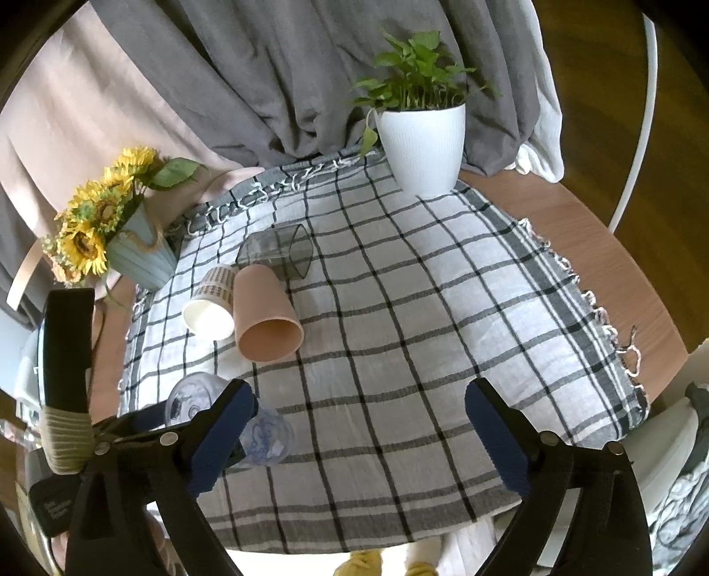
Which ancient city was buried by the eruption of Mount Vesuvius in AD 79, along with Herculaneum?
Pompeii
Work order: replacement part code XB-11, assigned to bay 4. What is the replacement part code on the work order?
The replacement part code is XB-11.
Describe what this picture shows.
A robot gripper reaches over a table with a checked, fringed cloth, where several cups lie on their sides near a potted plant and a container of sunflowers.
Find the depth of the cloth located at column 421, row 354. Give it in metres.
0.270 metres
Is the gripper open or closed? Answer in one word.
Open
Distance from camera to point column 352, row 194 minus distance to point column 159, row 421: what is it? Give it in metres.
0.296 metres
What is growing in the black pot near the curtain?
The pot near the curtain is white, and a leafy green plant is growing in it.
